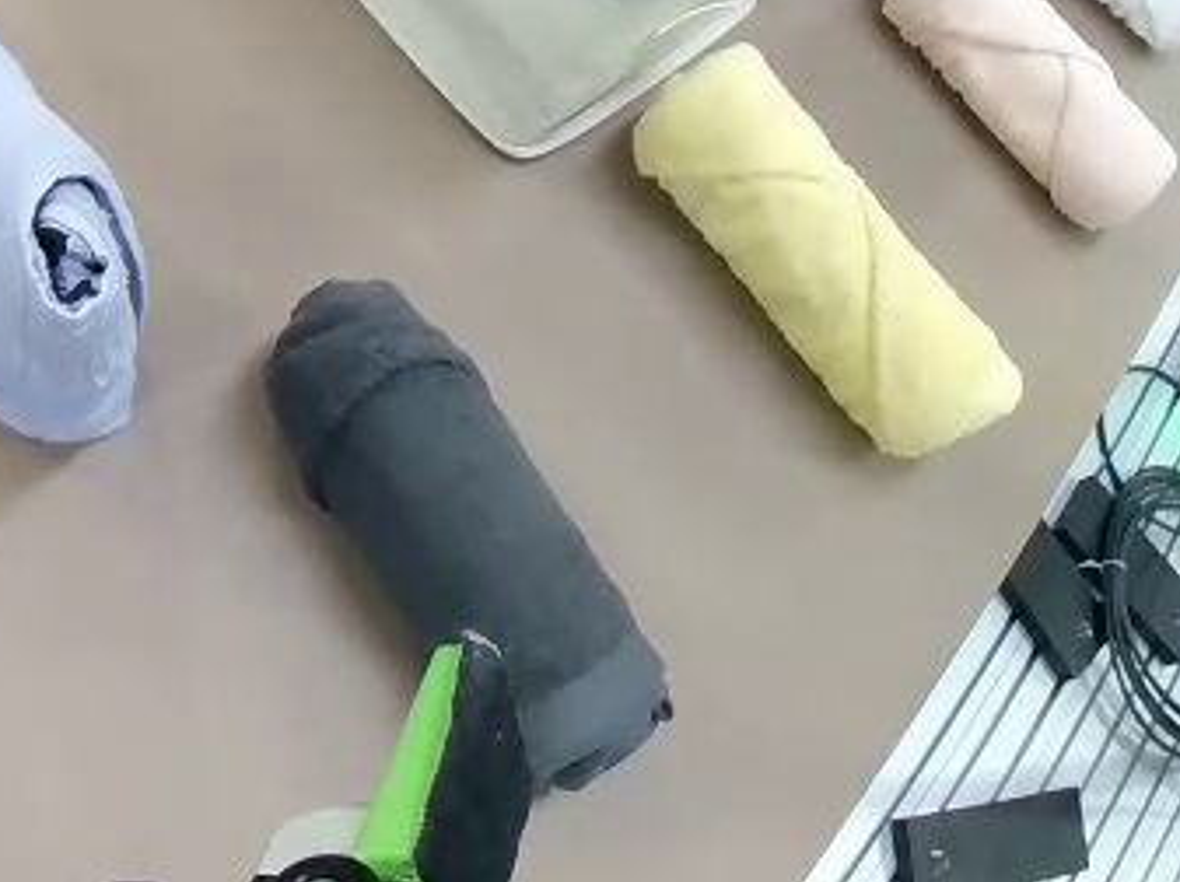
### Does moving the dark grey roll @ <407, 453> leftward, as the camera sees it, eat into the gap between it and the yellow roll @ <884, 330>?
No.

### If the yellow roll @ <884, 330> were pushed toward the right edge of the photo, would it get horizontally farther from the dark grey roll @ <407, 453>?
Yes.

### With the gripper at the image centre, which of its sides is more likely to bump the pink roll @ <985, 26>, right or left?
Right.

